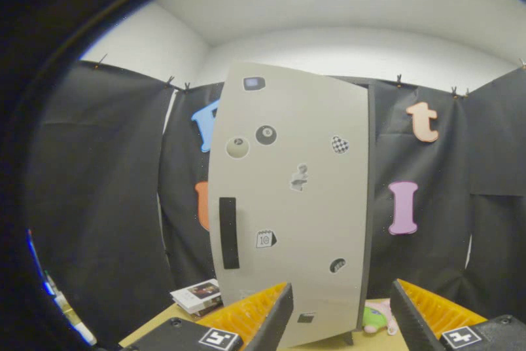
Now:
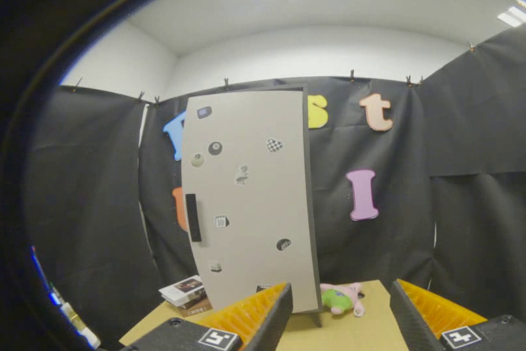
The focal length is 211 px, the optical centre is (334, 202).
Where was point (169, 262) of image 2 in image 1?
[184, 262]
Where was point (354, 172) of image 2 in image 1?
[397, 183]
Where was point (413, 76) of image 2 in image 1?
[458, 87]
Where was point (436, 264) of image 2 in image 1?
[465, 283]
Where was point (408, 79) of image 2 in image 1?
[454, 90]
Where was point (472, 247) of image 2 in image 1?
[505, 268]
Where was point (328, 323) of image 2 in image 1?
[360, 341]
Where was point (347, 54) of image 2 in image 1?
[393, 59]
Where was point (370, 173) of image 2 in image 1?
[413, 186]
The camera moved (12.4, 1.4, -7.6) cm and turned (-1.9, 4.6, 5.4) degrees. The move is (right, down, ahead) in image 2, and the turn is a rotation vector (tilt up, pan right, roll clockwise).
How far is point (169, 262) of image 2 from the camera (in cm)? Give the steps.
Same point in image 1: (184, 262)
Lens distortion: too large to triangulate
Depth by eye ≈ 93.9 cm
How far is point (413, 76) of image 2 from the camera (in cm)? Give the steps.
Same point in image 1: (458, 87)
Lens distortion: too large to triangulate
Depth by eye ≈ 119.8 cm
